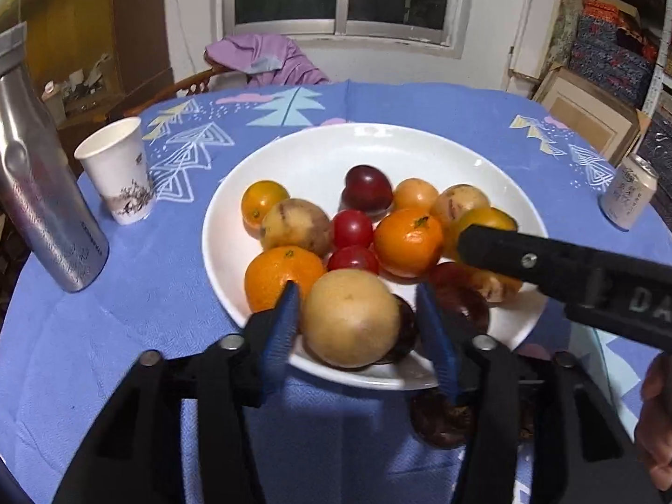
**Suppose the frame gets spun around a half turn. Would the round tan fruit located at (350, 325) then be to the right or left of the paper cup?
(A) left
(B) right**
(A)

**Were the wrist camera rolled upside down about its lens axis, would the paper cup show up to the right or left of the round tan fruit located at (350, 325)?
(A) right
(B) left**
(A)

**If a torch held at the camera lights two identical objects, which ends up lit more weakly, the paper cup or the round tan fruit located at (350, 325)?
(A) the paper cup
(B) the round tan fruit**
(A)

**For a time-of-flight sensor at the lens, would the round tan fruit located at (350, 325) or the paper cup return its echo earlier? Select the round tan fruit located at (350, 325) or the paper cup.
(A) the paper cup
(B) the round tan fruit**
(B)

